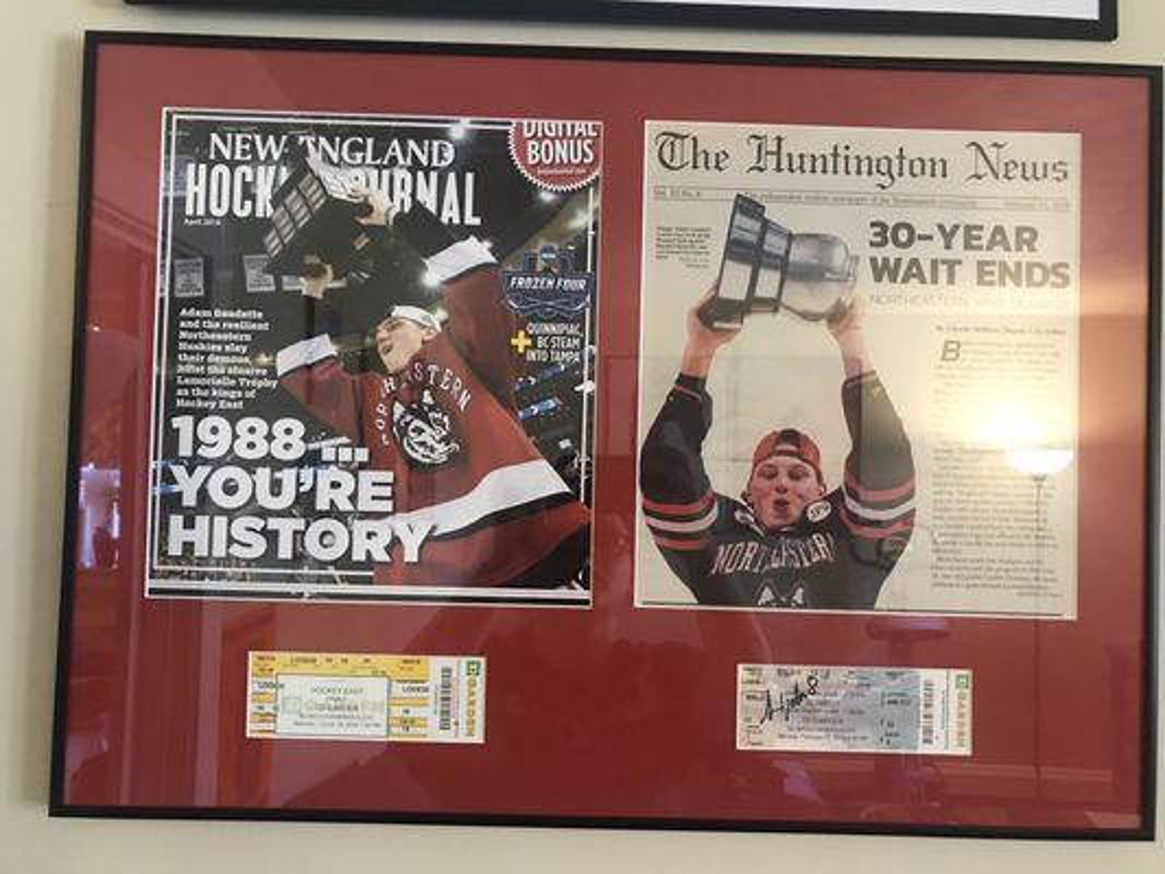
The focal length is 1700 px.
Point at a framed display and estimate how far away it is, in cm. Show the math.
Location: (610, 435)
Edges: (77, 418), (1152, 462)
Span in pixels = sqrt((1152 - 77)^2 + (462 - 418)^2) = 1076 px
Physical span ≈ 64.1 cm
Depth = focal length * physical span / span in pixels = 1700 * 64.1 / 1076 = 101.3 cm
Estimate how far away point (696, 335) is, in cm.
101.6
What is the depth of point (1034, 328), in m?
1.019
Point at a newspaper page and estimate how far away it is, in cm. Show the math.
Location: (860, 370)
Edges: (846, 130), (868, 606)
Span in pixels = sqrt((868 - 846)^2 + (606 - 130)^2) = 477 px
Physical span ≈ 28.5 cm
Depth = focal length * physical span / span in pixels = 1700 * 28.5 / 477 = 101.6 cm
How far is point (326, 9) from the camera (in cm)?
102.7
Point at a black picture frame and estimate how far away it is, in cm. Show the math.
Location: (593, 820)
Edges: (77, 418), (1152, 523)
Span in pixels = sqrt((1152 - 77)^2 + (523 - 418)^2) = 1080 px
Physical span ≈ 63.8 cm
Depth = focal length * physical span / span in pixels = 1700 * 63.8 / 1080 = 100.4 cm
